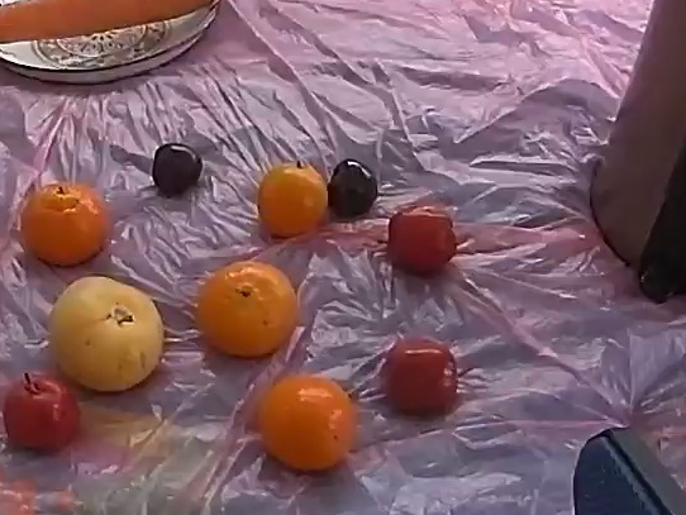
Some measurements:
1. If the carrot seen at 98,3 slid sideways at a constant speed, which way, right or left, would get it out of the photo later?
right
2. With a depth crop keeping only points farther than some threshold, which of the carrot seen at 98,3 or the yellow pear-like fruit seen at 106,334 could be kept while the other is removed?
the carrot
